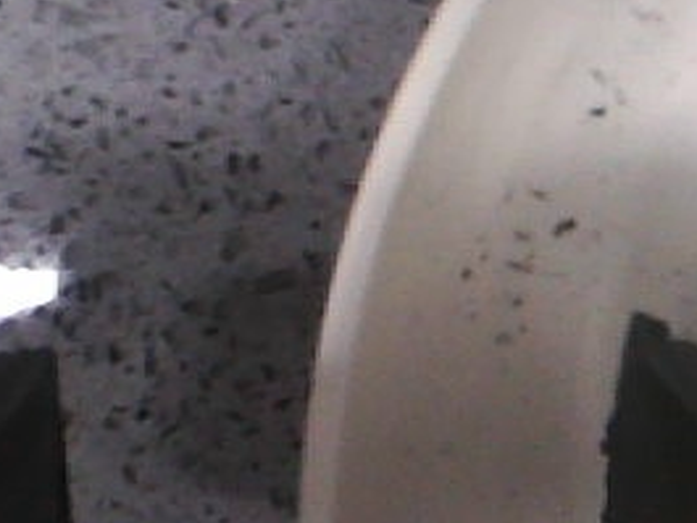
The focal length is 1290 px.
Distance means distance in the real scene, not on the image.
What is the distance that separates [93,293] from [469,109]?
0.045 meters

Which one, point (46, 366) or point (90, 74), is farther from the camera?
point (90, 74)

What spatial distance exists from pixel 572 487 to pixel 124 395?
0.158 ft

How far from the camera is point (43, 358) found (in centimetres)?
11.2

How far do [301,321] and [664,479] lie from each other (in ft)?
0.143

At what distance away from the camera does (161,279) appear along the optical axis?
13.8cm

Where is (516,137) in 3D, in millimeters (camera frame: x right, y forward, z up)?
(17, 131, 13)

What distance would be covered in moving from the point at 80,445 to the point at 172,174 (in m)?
0.031

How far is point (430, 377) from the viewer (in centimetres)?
13.4

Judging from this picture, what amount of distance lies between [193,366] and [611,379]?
4.4 centimetres

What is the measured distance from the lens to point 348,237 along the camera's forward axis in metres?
0.129

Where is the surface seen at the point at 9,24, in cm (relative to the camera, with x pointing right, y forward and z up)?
(-3.6, 13.4, 2.5)

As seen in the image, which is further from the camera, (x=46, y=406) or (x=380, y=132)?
(x=380, y=132)

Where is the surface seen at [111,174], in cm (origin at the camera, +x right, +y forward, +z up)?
(-2.5, 13.6, 0.9)

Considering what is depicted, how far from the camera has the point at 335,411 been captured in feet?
0.431

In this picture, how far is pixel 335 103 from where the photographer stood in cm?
13.5

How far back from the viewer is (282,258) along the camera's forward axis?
0.450 feet

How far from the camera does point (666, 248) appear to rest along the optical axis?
136 millimetres

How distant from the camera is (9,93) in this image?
0.135 meters
